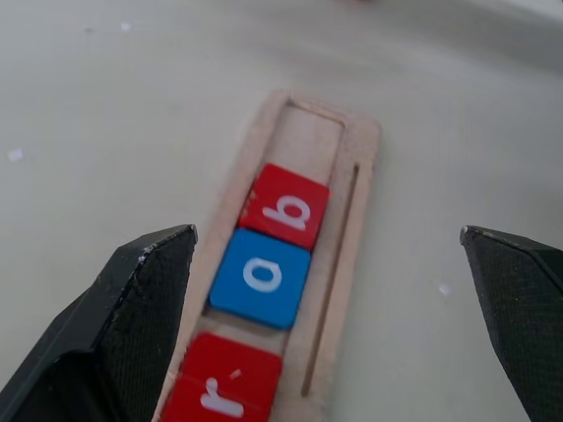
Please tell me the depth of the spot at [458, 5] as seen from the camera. I'd say 28.0 cm.
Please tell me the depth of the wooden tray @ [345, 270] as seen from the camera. I'd say 15.5 cm.
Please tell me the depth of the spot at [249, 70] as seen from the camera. I'd say 20.5 cm.
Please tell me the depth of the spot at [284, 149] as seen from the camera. I'd say 18.1 cm.
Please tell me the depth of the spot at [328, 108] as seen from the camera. I'd say 19.7 cm.
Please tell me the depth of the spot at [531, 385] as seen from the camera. I'd say 7.2 cm.
